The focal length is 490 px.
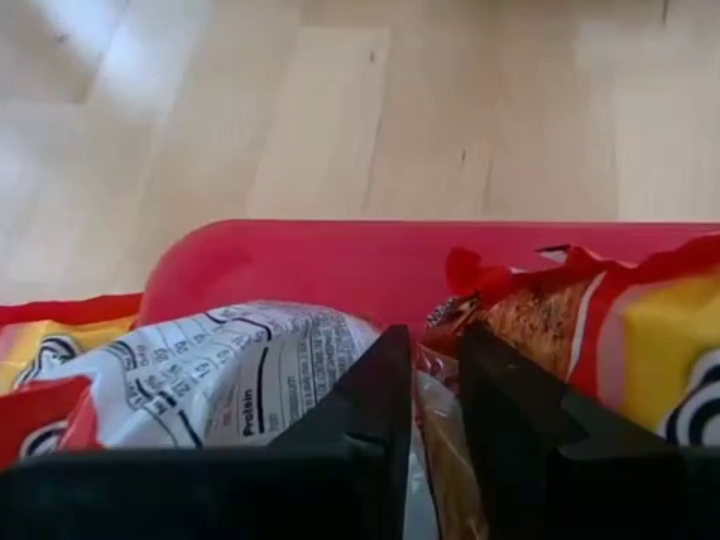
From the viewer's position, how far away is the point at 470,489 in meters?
0.091

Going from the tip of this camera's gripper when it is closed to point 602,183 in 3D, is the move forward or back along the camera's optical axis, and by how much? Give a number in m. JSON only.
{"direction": "forward", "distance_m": 0.065}

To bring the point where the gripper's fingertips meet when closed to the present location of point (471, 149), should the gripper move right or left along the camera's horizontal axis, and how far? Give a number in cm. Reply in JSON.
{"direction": "right", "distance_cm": 2.5}

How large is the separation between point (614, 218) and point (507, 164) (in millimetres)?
43

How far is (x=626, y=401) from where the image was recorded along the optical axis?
0.241ft

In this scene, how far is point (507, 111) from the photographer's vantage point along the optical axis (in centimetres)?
19.1

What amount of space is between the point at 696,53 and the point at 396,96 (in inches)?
4.80

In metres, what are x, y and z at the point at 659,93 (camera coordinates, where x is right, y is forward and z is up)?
(0.117, 0.182, 0.069)

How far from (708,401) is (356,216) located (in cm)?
13.8

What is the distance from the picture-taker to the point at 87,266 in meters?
0.200

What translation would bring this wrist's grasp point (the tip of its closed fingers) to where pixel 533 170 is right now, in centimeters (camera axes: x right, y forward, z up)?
(4.6, 7.2, 5.6)

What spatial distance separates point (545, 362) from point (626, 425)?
1.03 inches

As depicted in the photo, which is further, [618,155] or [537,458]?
[618,155]

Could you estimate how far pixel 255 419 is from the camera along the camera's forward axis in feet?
0.305

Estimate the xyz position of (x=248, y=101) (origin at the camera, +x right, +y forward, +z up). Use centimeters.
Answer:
(-4.8, 21.7, 7.3)

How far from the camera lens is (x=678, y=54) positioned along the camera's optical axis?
7.34 inches

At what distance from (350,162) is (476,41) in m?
0.078

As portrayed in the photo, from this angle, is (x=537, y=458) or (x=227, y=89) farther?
(x=227, y=89)

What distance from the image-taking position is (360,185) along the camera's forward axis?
191 millimetres

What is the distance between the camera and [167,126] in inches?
8.65

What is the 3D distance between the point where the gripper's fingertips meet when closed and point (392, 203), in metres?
0.090

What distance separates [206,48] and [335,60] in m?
0.063

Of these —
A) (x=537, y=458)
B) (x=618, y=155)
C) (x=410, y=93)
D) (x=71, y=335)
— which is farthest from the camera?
(x=410, y=93)

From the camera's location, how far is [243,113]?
0.215 metres

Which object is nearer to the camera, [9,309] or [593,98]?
[9,309]

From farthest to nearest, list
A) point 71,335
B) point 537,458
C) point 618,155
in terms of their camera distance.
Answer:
1. point 618,155
2. point 71,335
3. point 537,458

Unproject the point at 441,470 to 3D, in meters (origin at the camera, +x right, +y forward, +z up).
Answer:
(0.016, 0.092, -0.038)
